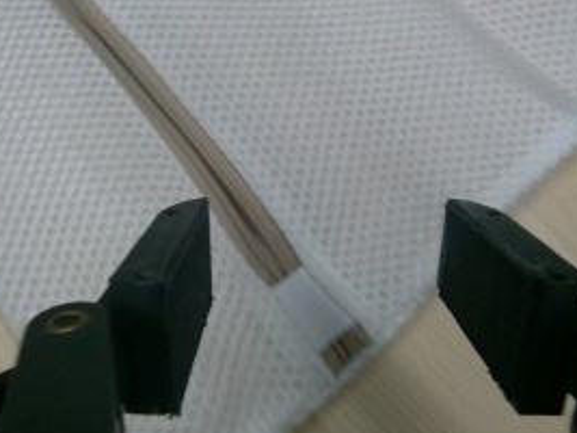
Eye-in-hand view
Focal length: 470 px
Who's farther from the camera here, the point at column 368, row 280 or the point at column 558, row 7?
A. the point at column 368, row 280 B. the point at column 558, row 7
B
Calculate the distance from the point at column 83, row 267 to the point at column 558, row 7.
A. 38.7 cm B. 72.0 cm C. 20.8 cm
C
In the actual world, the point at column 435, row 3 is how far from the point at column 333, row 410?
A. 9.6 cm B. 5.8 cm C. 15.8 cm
C
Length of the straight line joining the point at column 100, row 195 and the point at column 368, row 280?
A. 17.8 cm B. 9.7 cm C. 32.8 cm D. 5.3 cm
B
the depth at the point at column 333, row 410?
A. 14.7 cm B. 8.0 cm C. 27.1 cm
A
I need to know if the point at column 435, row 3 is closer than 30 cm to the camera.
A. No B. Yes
B
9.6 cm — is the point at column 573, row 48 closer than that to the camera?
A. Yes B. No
B
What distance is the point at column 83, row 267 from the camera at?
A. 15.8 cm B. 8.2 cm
A
